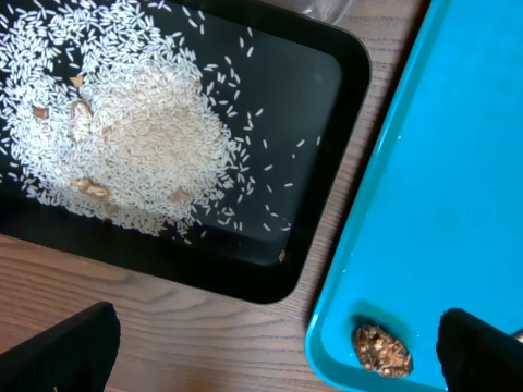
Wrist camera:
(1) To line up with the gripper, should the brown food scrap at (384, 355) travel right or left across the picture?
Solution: Left.
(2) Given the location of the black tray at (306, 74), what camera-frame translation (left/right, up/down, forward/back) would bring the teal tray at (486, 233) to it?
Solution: 143 millimeters left, 112 millimeters up and 35 millimeters back.
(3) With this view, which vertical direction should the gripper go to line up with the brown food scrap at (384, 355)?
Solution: Down.
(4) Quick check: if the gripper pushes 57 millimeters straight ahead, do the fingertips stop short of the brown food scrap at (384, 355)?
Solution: Yep.
